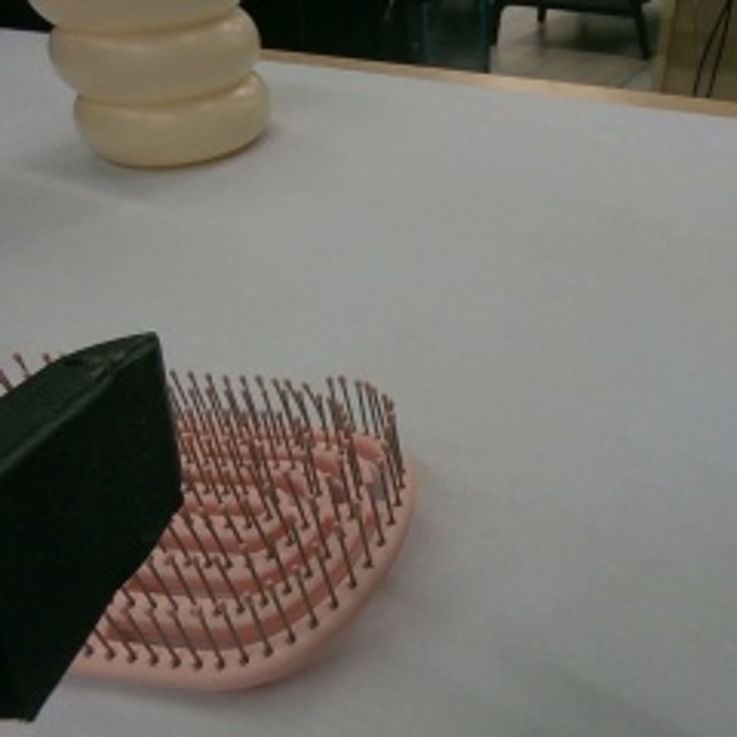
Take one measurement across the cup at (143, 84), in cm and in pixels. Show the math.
Real size ≈ 9.3 cm
Edges: (69, 84), (262, 84)
Apparent size = 262 − 69 = 193 px
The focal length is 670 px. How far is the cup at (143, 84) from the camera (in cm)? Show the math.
Depth = focal length × real size / apparent size = 670 × 9.3 / 193 = 32.3 cm
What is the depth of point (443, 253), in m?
0.270
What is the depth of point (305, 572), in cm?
14.1
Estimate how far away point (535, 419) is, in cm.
19.3
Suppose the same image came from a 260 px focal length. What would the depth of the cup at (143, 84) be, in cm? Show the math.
Depth = focal length × real size / apparent size = 260 × 9.3 / 193 = 12.5 cm
